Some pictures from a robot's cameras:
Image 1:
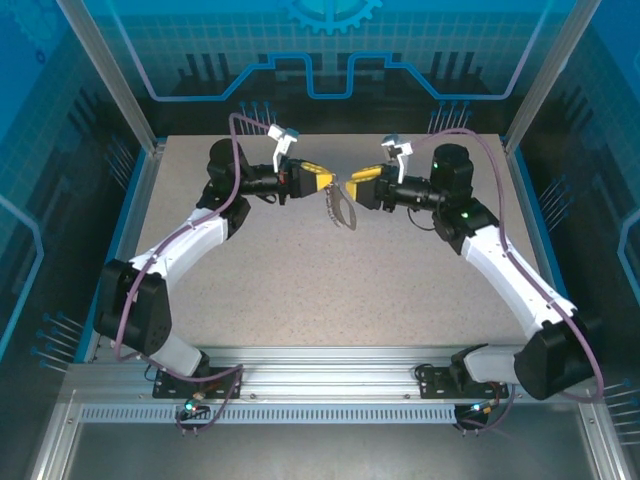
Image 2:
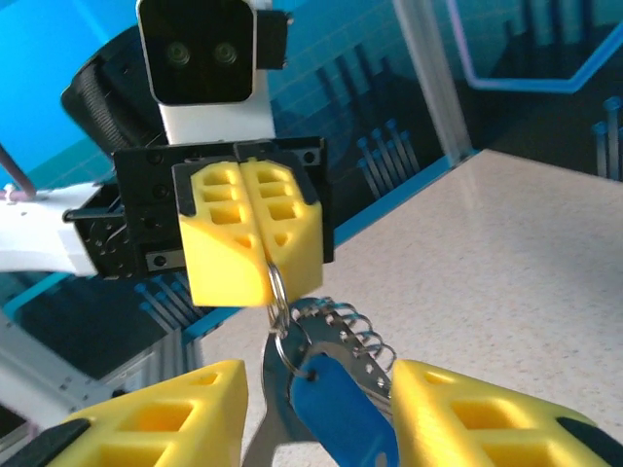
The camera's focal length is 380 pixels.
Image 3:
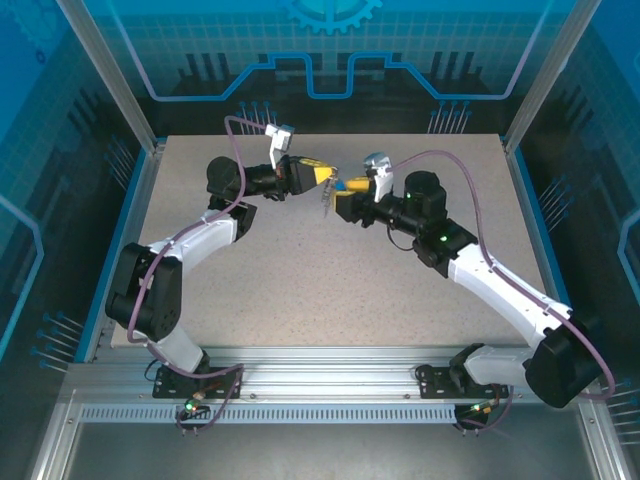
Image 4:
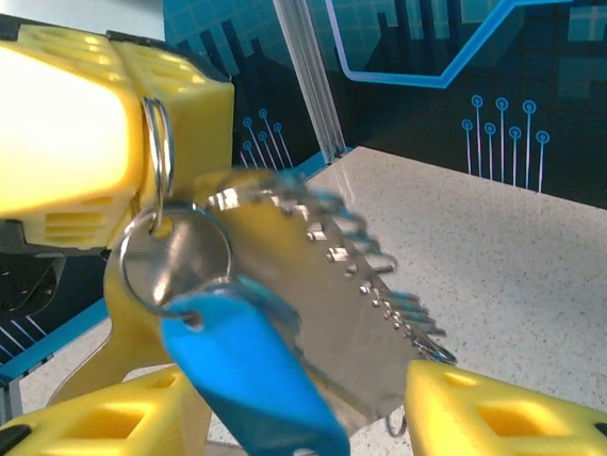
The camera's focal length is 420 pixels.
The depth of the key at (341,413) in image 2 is 124 millimetres.
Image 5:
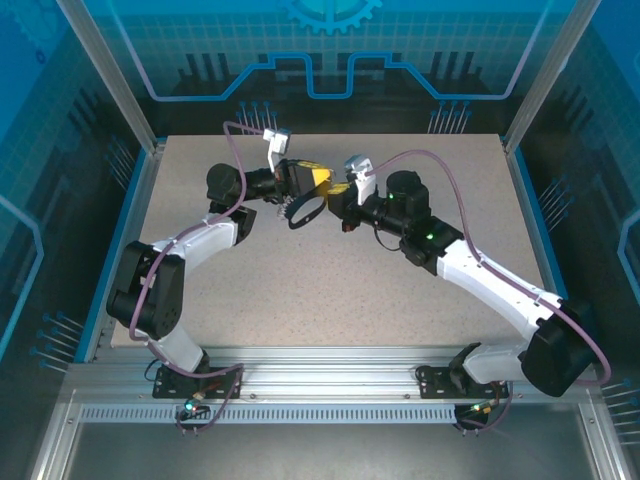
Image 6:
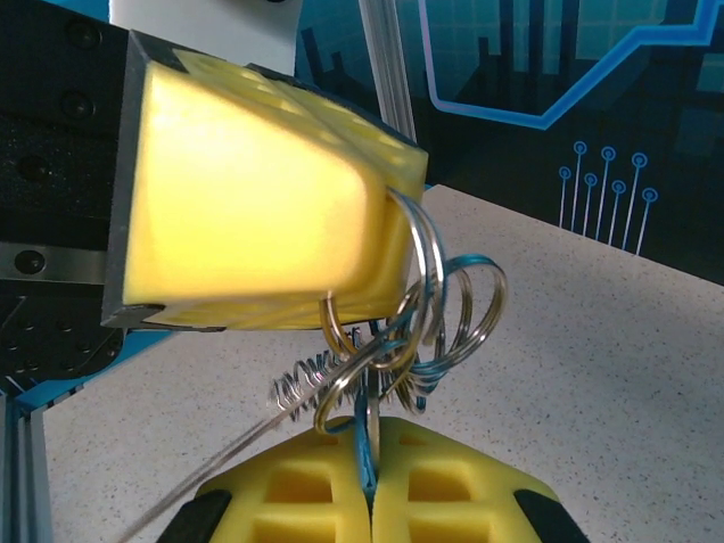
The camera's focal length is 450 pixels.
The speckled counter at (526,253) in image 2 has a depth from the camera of 538 millimetres.
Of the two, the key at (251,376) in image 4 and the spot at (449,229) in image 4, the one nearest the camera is the key at (251,376) in image 4.
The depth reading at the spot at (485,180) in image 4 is 636 millimetres.
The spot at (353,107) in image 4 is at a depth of 795 millimetres.
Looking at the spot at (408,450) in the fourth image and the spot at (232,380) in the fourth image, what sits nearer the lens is the spot at (232,380) in the fourth image.
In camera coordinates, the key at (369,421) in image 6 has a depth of 70 millimetres.
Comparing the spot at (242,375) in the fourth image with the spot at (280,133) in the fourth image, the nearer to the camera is the spot at (242,375) in the fourth image.
